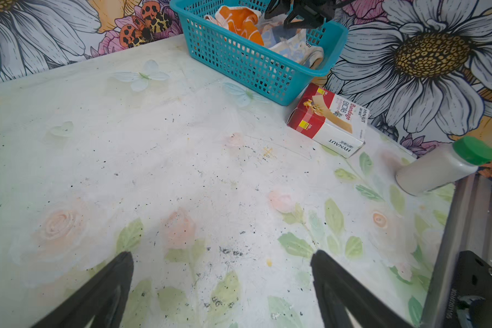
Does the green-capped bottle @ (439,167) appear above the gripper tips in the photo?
Yes.
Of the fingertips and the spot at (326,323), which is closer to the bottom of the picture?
The spot at (326,323).
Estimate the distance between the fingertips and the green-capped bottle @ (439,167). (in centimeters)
38.9 centimeters.
